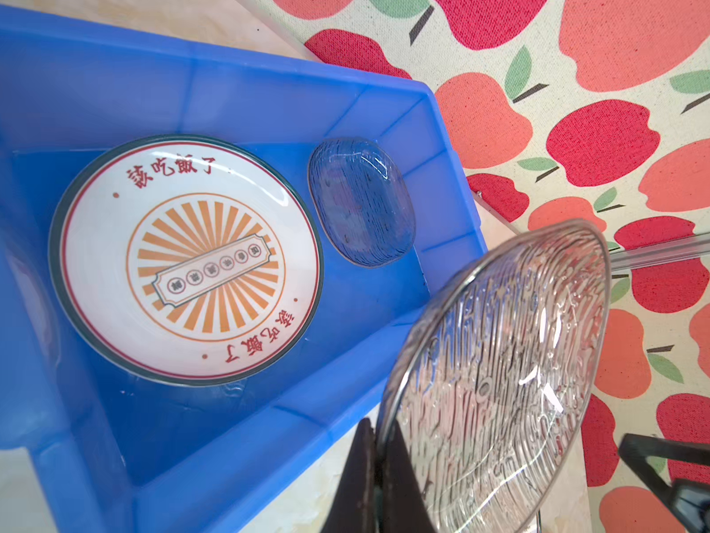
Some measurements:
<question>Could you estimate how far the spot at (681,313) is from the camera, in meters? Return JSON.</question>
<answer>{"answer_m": 0.578}</answer>
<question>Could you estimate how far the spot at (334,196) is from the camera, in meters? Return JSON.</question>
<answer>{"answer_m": 0.321}</answer>
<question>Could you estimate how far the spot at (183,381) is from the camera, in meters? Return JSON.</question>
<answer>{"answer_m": 0.205}</answer>
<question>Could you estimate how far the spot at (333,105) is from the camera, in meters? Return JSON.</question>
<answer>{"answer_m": 0.282}</answer>
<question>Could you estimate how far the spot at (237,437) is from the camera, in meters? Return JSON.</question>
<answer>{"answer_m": 0.220}</answer>
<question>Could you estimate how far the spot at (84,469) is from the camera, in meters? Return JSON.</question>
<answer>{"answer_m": 0.127}</answer>
